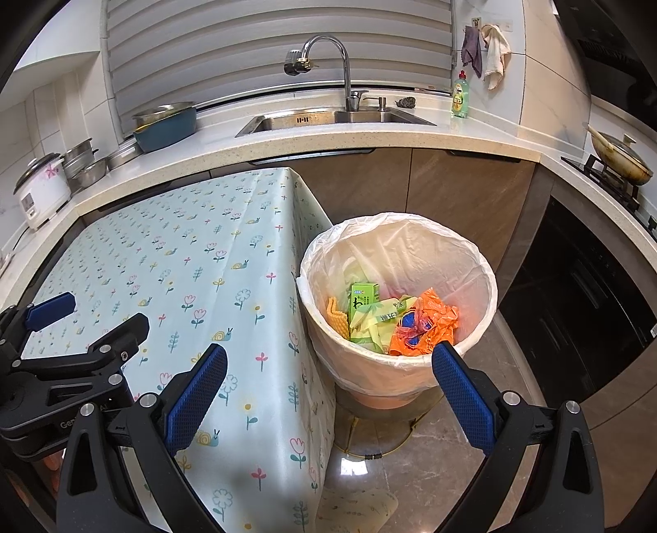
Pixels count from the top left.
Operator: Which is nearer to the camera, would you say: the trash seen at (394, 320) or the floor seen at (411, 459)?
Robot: the trash
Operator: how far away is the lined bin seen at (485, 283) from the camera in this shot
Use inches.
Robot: around 11.3 in
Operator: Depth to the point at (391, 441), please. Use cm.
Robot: around 72.3 cm
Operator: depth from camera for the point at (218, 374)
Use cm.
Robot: around 9.5 cm
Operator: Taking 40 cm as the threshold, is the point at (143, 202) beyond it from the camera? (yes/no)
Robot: yes
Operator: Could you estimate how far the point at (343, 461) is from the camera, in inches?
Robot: around 27.3 in
